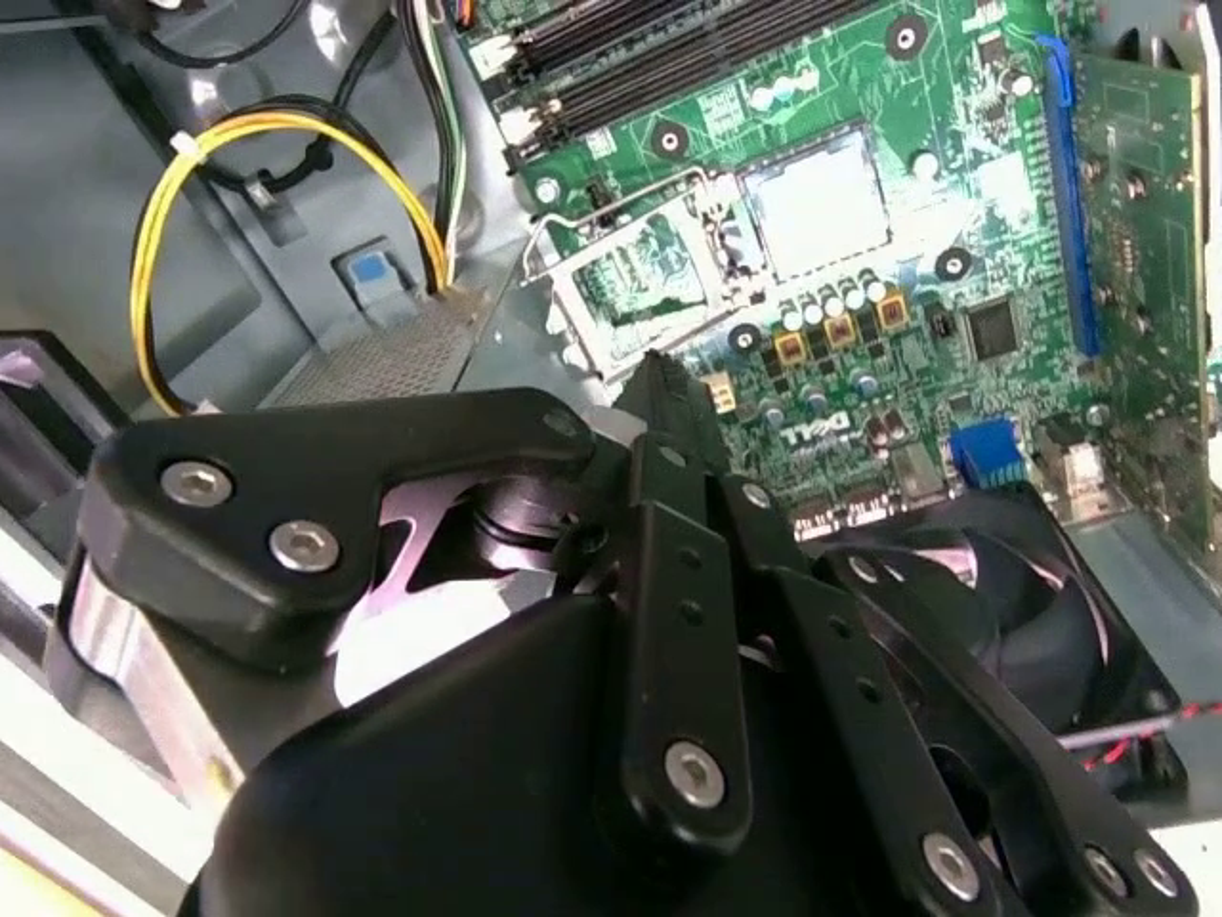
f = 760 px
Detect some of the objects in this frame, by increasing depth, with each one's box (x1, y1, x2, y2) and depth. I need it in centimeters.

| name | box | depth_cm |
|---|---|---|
| black RAM slot | [542, 0, 878, 151] | 22.8 |
| black cooling fan | [804, 483, 1180, 791] | 23.2 |
| green expansion card | [464, 0, 1212, 548] | 25.3 |

